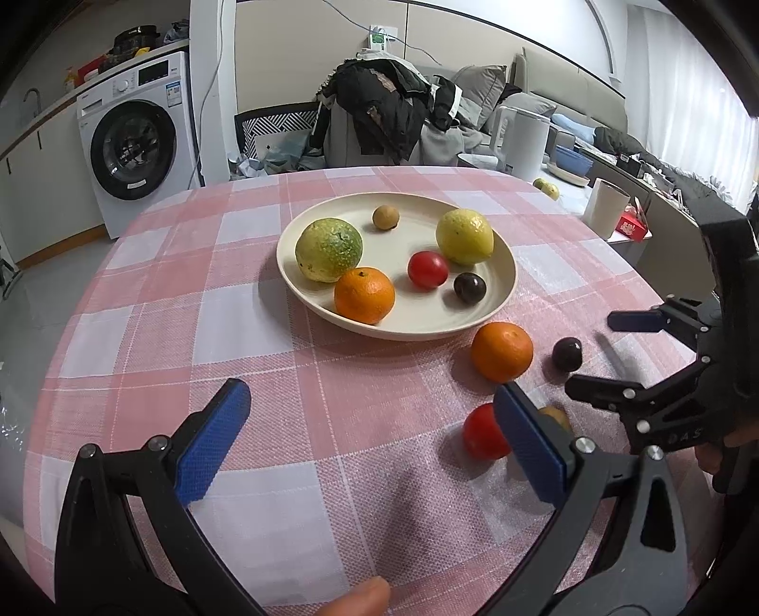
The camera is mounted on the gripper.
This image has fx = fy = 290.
Query: Suppose something hits the white cup on the side opposite the loose tomato seen at (x=482, y=434). Does the white cup move right or left in the image?
Result: Left.
Query: Suppose a calibration error shifted a marker from the white cup to the small brown fruit seen at (x=384, y=217). In which direction is the shift, right or left?
Result: Left.
Query: Suppose the image were accidentally flipped horizontally. Would the white kettle then show up to the right or left of the small brown fruit seen at (x=384, y=217)?
Result: Left.
Query: Suppose both were swapped for identical balls at the same spots. Which ball would appear tinier, the white kettle or the loose tomato seen at (x=482, y=434)?
Result: The white kettle.
Query: With one ping from a sonar on the camera, would it pick up the echo off the small brown fruit seen at (x=384, y=217) before the one off the white cup?
Result: Yes.
